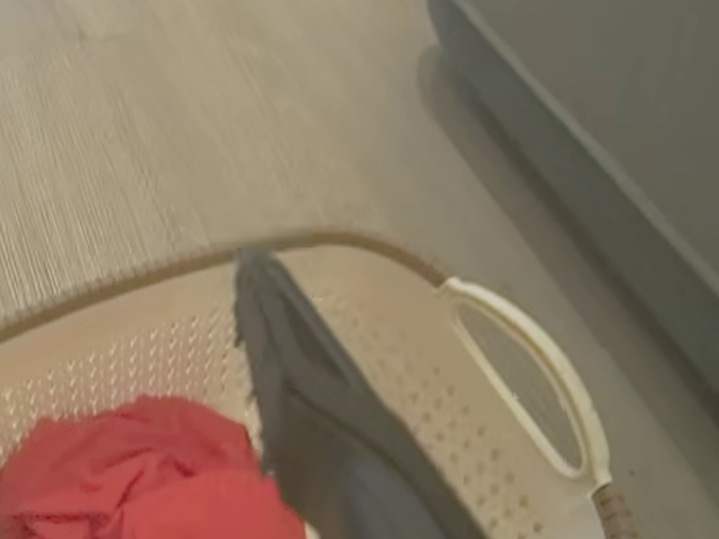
Q1. Which one is deeper in the image, the point at (123, 252) or the point at (298, 40)?
Options: the point at (123, 252) | the point at (298, 40)
A1. the point at (298, 40)

Q2. Which one is deeper in the image, the point at (103, 530) or the point at (237, 118)?
Options: the point at (103, 530) | the point at (237, 118)
A2. the point at (237, 118)

Q3. Which one is deeper in the image, the point at (435, 70) or the point at (588, 76)?
Options: the point at (435, 70) | the point at (588, 76)
A3. the point at (435, 70)

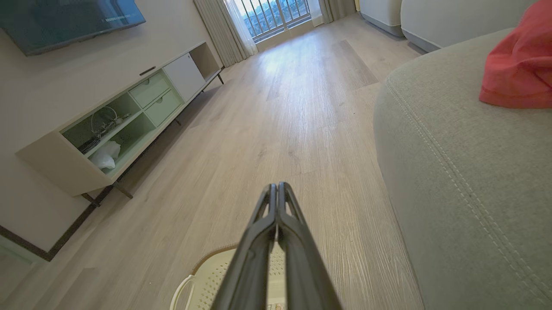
Q4. Which one is deeper in the image, the point at (197, 81) or the point at (275, 56)?
Options: the point at (275, 56) | the point at (197, 81)
A4. the point at (275, 56)

Q5. Which one is deeper in the image, the point at (33, 97) or the point at (166, 28)?
Options: the point at (33, 97) | the point at (166, 28)
A5. the point at (166, 28)

Q6. Which one is deeper in the image, the point at (347, 50) or the point at (339, 178)?
Options: the point at (347, 50) | the point at (339, 178)
A6. the point at (347, 50)

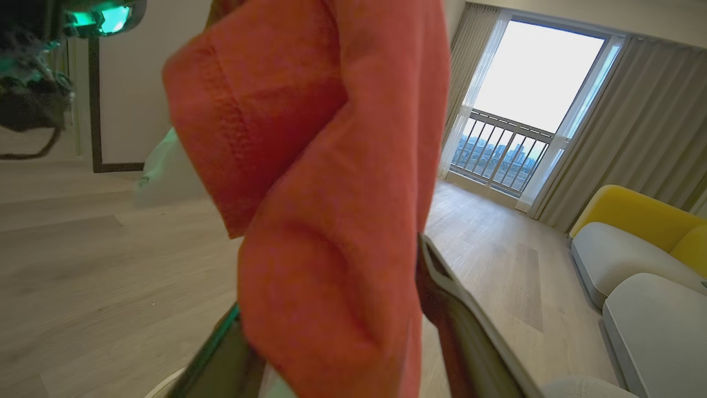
Q7. Which one is deeper in the image, the point at (606, 142) or the point at (468, 62)?
Options: the point at (468, 62) | the point at (606, 142)
A7. the point at (468, 62)

Q8. Which one is deeper in the image, the point at (558, 298) or the point at (626, 203)?
Options: the point at (558, 298) | the point at (626, 203)
A8. the point at (626, 203)

Q9. Which one is deeper in the image, the point at (515, 342) or the point at (521, 221)?
Options: the point at (521, 221) | the point at (515, 342)
A9. the point at (521, 221)

